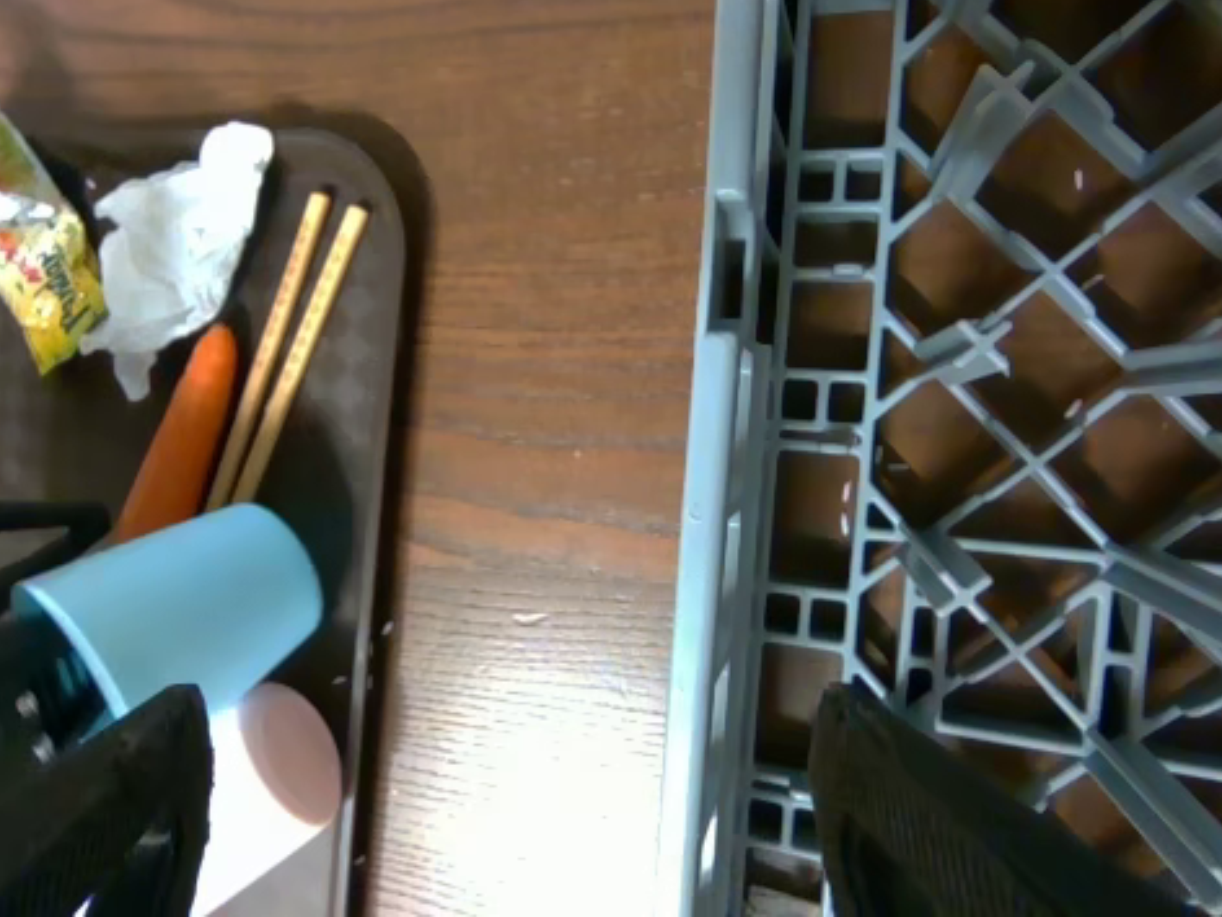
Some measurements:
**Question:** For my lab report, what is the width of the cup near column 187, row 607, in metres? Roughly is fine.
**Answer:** 0.06 metres wide.

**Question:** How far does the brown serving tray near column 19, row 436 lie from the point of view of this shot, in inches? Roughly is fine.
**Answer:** Roughly 15 inches.

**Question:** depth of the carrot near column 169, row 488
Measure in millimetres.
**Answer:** The carrot near column 169, row 488 sits about 331 millimetres away.

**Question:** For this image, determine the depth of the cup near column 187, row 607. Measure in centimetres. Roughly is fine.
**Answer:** Roughly 26 centimetres from the viewpoint.

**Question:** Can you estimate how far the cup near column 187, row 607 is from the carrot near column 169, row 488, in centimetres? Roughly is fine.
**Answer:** 8 centimetres

